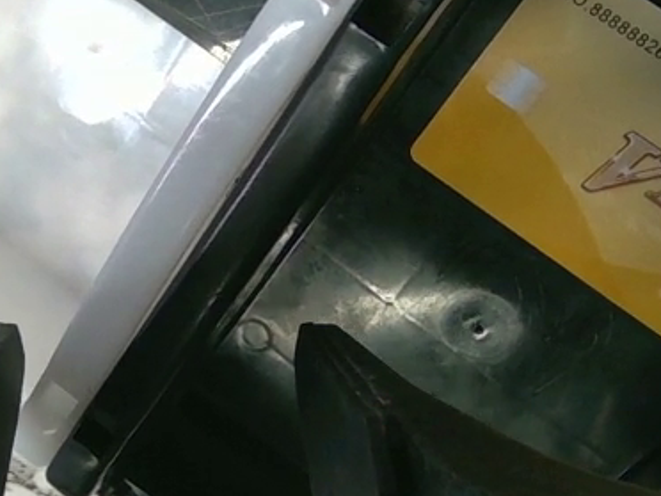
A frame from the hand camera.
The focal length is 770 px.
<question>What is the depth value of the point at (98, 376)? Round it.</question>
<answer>13 cm</answer>
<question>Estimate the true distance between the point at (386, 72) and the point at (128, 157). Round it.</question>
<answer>11 cm</answer>
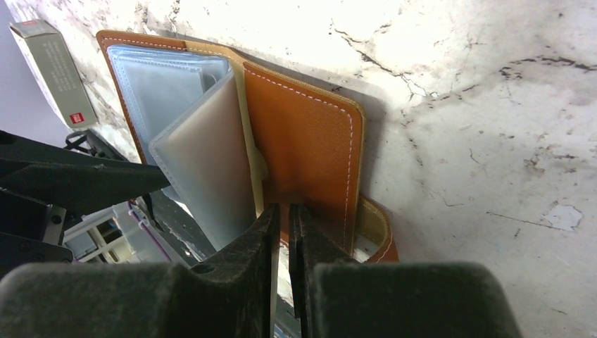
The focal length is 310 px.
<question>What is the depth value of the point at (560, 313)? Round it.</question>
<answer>9 cm</answer>
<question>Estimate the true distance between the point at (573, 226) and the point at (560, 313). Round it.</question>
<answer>3 cm</answer>
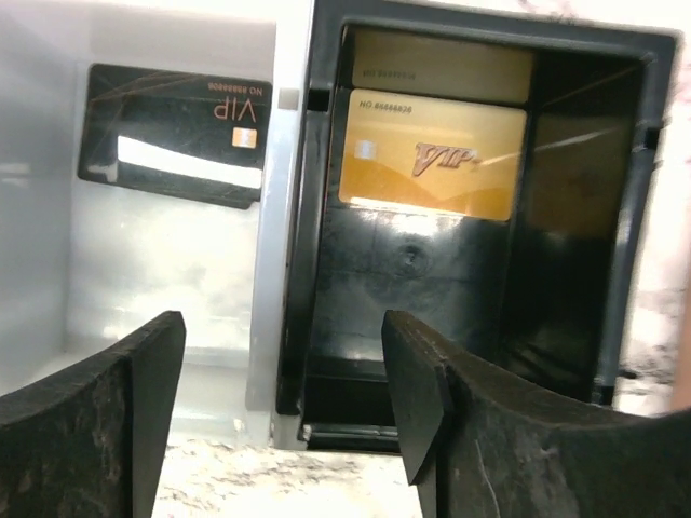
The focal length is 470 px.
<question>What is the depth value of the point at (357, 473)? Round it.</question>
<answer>25 cm</answer>
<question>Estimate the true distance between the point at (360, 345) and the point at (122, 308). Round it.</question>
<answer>12 cm</answer>
